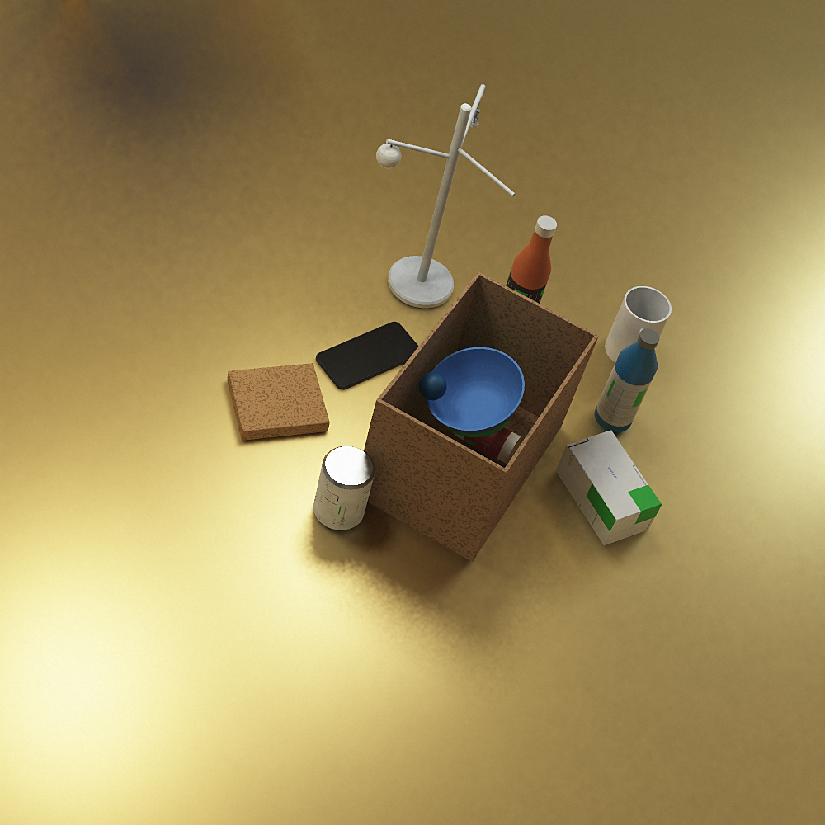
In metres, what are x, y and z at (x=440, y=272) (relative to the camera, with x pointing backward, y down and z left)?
(-2.438, -0.230, -0.045)

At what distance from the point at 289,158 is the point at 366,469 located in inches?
29.43

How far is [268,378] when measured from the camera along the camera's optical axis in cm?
222.7

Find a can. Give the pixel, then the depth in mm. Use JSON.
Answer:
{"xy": [343, 487], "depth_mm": 2024}

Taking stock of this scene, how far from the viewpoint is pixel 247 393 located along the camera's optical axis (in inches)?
86.70

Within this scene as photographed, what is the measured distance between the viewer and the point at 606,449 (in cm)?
219.7

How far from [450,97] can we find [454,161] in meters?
0.566

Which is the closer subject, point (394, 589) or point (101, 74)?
point (394, 589)

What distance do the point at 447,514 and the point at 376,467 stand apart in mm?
119

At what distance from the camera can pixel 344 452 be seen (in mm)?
2057

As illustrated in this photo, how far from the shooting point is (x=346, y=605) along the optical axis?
2.035 m

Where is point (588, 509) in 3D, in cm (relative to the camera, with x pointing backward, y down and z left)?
(-218.3, 14.3, -25.9)

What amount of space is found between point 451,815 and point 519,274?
845 mm

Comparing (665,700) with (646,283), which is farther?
(646,283)

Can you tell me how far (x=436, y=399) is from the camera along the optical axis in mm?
2094

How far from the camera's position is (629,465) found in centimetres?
218.5

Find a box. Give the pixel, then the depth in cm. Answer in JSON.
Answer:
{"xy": [608, 487], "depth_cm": 215.3}

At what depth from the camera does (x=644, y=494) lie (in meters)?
2.156

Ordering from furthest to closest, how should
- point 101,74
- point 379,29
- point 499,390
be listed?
1. point 379,29
2. point 101,74
3. point 499,390
